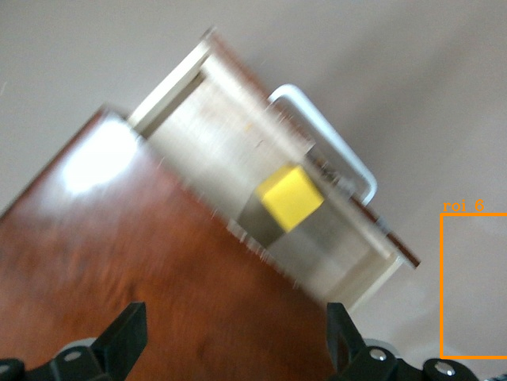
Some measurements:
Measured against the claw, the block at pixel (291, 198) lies right.
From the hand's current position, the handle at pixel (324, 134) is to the right.
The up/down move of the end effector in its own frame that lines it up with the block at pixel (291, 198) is 44 mm up.
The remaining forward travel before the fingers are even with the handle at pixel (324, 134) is 186 mm.
